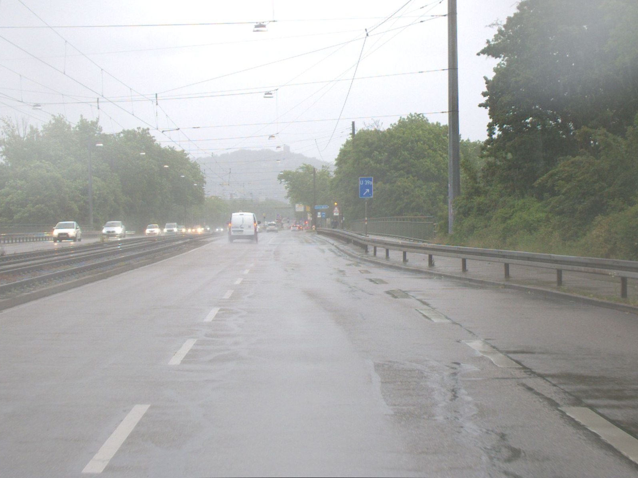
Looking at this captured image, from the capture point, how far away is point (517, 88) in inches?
1870

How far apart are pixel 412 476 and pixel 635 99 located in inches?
1594

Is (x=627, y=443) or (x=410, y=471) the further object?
(x=627, y=443)

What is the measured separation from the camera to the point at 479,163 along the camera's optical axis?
56938 mm

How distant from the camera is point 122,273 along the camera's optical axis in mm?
35442

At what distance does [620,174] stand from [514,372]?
1049 inches

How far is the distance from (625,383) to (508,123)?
3585 centimetres

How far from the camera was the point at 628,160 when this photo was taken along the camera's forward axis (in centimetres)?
3997

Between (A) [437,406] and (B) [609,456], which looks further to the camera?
(A) [437,406]

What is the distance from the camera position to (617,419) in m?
10.7

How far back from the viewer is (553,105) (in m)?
48.5

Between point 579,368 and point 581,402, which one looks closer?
point 581,402

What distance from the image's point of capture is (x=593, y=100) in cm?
4649

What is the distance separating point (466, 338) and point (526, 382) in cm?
459

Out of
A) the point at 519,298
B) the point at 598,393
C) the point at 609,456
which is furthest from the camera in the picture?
the point at 519,298

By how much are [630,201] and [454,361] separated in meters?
24.5

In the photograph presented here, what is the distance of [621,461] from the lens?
8932 millimetres

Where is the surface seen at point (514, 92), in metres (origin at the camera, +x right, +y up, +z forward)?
(7.05, 5.27, 49.40)

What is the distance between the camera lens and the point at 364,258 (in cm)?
6062

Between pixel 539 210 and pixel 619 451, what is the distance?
1468 inches

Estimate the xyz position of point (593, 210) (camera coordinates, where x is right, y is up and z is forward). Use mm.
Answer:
(7721, 811, 38530)

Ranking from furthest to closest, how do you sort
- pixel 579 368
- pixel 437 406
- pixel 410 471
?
pixel 579 368 → pixel 437 406 → pixel 410 471

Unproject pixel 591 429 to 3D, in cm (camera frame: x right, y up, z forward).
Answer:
(205, -142, 1029)
